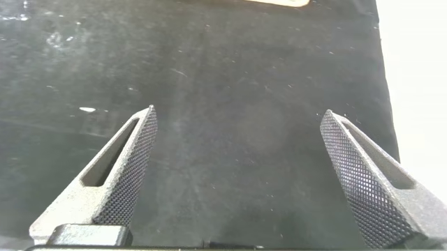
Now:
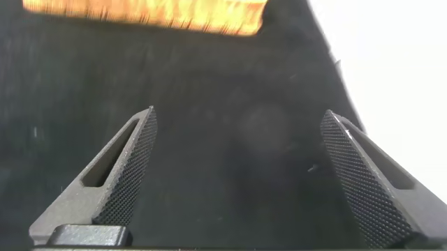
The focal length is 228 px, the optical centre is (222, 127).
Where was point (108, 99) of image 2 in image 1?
[178, 67]
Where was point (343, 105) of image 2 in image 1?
[375, 84]
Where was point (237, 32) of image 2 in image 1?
[288, 6]
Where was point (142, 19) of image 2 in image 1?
out of view
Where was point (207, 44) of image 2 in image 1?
[258, 19]
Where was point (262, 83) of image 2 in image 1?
[302, 58]
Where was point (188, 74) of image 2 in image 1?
[240, 47]
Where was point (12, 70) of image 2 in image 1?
[112, 41]
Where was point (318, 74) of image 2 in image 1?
[359, 51]
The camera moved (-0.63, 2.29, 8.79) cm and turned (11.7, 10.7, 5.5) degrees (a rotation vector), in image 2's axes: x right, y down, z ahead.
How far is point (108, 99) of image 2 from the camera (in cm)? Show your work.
In image 1: (178, 67)
Lens distortion: small
With the camera's turn undone = (178, 67) rotated by (-11.7, -10.7, -5.5) degrees = (130, 120)
Parallax in x = 130 − 108 = 22 px
Pixels from centre = 130 − 222 = -92 px
Depth = (focal length × move right − pixels from centre × move ahead) / parallax = (228 × (-0.63) − (-92) × 8.79) / 22 = (-143.64 − (-808.68)) / 22 = 665.04 / 22 = 30.2 cm
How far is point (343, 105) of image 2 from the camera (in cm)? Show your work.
In image 1: (375, 84)
Lens distortion: small
With the camera's turn undone = (375, 84) rotated by (-11.7, -10.7, -5.5) degrees = (315, 122)
Parallax in x = 315 − 343 = -28 px
Pixels from centre = 315 − 222 = 93 px
Depth = (focal length × move right − pixels from centre × move ahead) / parallax = (228 × (-0.63) − 93 × 8.79) / (-28) = (-143.64 − 817.47) / (-28) = -961.11 / (-28) = 34.3 cm
